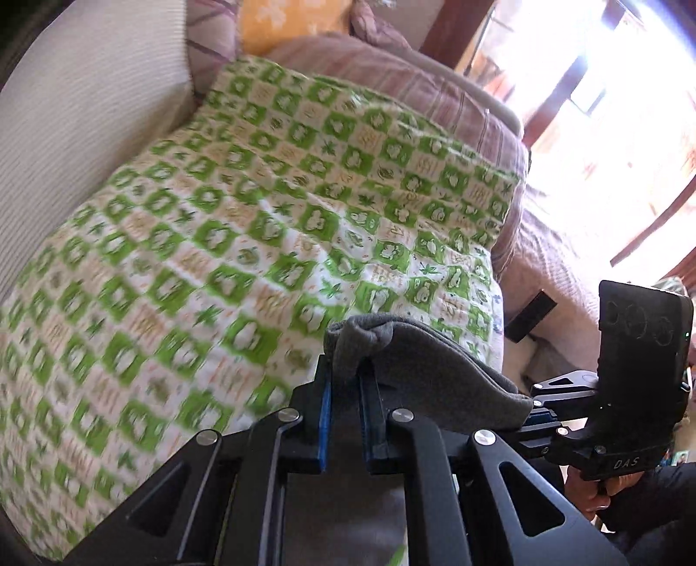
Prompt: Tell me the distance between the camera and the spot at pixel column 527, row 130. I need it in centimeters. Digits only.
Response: 108.7

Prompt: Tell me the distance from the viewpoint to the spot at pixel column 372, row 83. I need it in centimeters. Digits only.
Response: 34.2

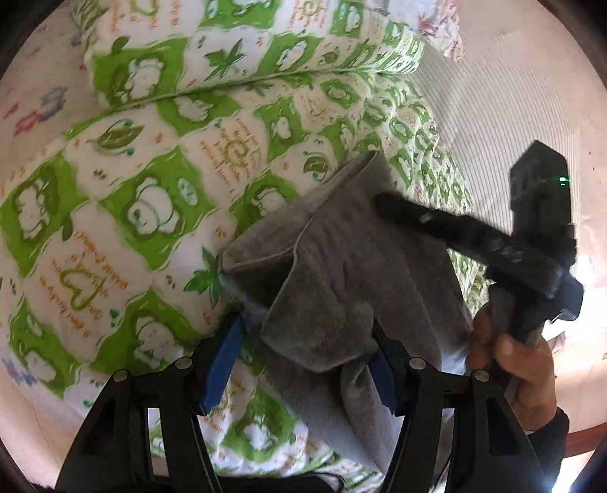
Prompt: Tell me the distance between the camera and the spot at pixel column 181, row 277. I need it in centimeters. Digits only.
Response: 9.5

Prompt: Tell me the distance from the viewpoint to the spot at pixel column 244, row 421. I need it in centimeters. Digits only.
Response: 10.2

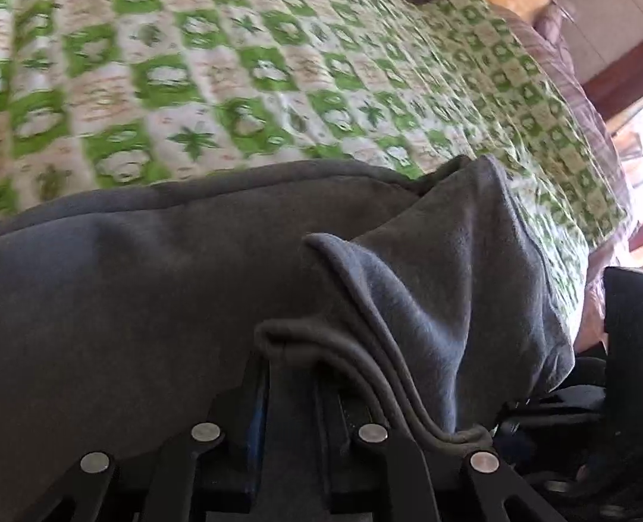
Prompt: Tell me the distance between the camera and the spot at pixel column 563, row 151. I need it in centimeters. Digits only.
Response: 51.5

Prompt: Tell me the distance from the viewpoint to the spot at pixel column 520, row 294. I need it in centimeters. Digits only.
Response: 16.3

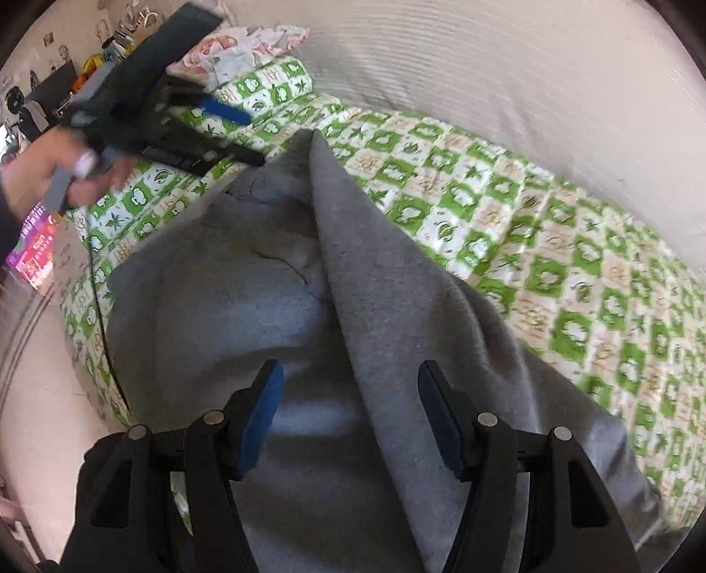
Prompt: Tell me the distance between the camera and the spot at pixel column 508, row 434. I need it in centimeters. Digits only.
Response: 6.2

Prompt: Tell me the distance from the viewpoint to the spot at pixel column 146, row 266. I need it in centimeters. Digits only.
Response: 22.9

